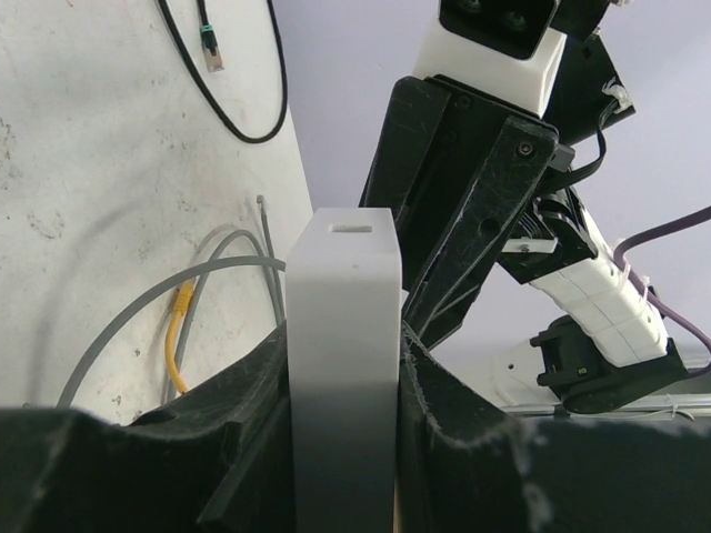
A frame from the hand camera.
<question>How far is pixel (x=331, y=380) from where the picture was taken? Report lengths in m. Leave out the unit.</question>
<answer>0.096</answer>
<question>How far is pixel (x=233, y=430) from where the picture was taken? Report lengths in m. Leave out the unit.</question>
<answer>0.065</answer>
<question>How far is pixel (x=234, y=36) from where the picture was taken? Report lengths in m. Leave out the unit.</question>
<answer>0.565</answer>
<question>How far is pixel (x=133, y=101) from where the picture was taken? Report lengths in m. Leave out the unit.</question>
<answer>0.375</answer>
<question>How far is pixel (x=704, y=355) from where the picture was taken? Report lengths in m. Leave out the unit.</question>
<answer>0.925</answer>
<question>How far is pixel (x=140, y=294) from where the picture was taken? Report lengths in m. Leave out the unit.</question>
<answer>0.363</answer>
